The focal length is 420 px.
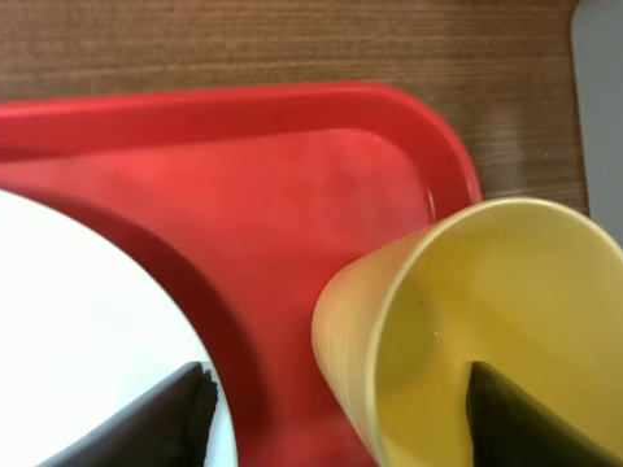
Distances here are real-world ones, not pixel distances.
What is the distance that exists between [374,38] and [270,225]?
93 mm

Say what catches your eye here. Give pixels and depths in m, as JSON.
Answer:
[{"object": "plate", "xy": [42, 323], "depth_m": 0.136}]

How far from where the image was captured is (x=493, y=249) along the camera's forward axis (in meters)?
0.12

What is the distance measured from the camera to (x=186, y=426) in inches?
3.03

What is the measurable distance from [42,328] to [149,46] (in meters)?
0.10

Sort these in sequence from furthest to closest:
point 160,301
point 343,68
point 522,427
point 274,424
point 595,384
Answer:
point 343,68
point 274,424
point 160,301
point 595,384
point 522,427

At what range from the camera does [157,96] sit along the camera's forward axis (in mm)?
142

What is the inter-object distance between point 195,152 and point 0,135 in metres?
0.06

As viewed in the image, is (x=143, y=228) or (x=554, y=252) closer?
(x=554, y=252)

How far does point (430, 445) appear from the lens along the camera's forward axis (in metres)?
0.12

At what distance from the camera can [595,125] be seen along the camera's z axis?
18.7cm

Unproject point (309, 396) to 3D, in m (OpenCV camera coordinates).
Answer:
(-0.001, 0.060, 0.156)

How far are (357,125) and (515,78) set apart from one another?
0.09 m

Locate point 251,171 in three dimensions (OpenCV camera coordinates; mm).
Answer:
(-22, -23, 158)

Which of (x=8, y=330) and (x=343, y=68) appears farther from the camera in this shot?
(x=343, y=68)

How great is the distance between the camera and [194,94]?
0.481 ft

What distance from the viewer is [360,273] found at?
0.12m

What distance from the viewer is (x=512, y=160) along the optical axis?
0.19 m
